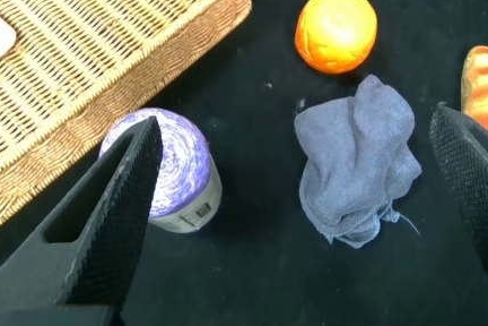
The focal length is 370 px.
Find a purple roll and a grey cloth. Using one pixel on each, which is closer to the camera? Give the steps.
Purple roll: pixel (186, 197), depth ≈ 20.0 cm
Grey cloth: pixel (362, 170), depth ≈ 26.2 cm
Compare the depths: 20.0 < 26.2
Closer: purple roll
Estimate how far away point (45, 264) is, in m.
0.067
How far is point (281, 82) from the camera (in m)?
0.346
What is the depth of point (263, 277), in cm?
28.8
